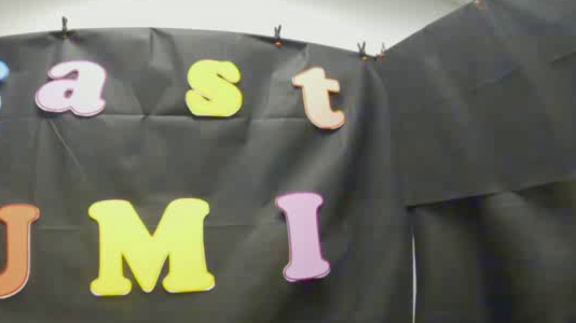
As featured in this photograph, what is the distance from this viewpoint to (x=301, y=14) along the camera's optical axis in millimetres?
1425

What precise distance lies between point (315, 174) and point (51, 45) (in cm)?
104.5

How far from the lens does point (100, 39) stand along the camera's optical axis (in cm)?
101.9

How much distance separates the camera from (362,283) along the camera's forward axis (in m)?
1.073

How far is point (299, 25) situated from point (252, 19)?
201 millimetres

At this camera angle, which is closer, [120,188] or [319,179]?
[120,188]

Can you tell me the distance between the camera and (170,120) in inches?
39.88

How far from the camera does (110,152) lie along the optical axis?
0.905m

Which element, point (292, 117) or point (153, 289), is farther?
point (292, 117)

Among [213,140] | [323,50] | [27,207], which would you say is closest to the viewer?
[27,207]

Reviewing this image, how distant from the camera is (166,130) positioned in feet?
3.265

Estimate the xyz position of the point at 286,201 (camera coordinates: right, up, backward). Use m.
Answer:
(-0.004, -0.140, -1.059)

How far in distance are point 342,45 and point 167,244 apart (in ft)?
3.806

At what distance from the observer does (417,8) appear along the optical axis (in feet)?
6.063

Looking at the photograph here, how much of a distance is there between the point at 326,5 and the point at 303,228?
1209mm

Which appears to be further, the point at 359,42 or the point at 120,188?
the point at 359,42

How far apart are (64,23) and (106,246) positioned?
36.85 inches

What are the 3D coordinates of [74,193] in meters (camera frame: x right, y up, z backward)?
(-0.580, -0.083, -0.824)

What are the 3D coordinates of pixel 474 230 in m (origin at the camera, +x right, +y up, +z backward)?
(0.595, -0.210, -0.954)

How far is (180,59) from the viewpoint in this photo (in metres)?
1.101

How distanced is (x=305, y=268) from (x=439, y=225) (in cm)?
48.5

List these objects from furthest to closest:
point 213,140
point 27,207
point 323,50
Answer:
point 323,50, point 213,140, point 27,207

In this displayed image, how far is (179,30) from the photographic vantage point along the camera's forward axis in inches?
44.79
